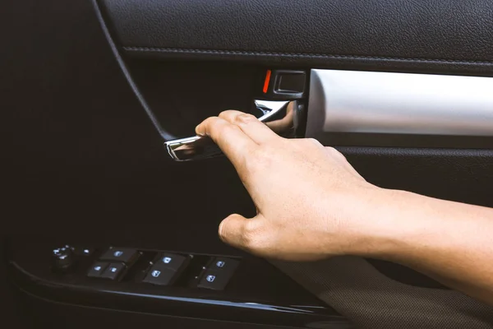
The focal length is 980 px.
(1) In this picture, how far from the camera is the window control panel seen at (148,266)? I need it in inches. No need to be exact.
Solution: 38
(2) What depth does the camera see pixel (244,11) at? I need it in inches. No need to be exact.
Solution: 34
(3) Using depth, how far is pixel (86,225) from the window control panel seen at (148,266)? I need it in inches. No need to be exact.
Solution: 3
(4) Compute the norm of the vector from pixel (121,128) to pixel (244,11). I need it in inches. No need to be exact.
Solution: 6
(5) From the camera, how far is pixel (307,38)? I need it in inches. No need to be exact.
Solution: 34
(6) Range to pixel (121,128)? I need it in inches. No need to be exact.
Solution: 36
(7) Looking at this photo, what's the depth of pixel (86,225)? I need it in inches. No need to be exact.
Solution: 38
